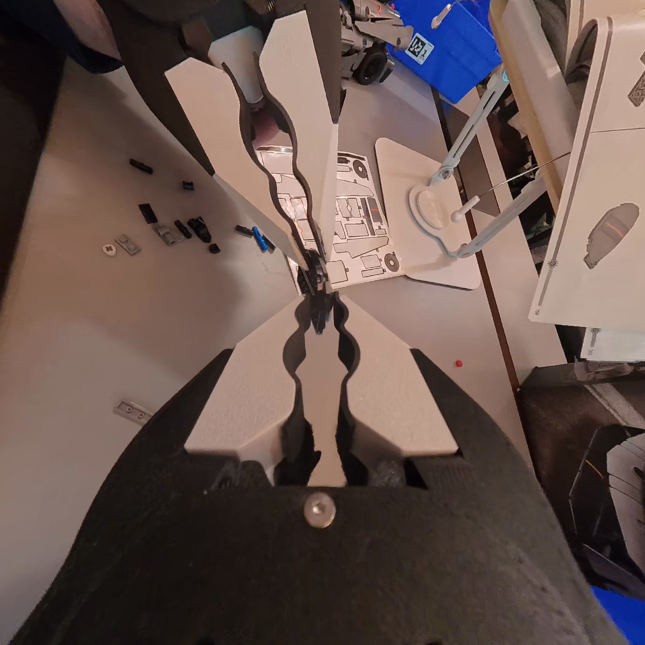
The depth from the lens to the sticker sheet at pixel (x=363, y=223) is 32.5 cm.
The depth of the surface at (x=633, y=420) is 27.3 cm.
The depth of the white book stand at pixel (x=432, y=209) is 38.4 cm.
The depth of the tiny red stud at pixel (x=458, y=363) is 33.1 cm.
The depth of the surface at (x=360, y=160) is 34.1 cm.
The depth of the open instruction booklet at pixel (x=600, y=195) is 18.5 cm.
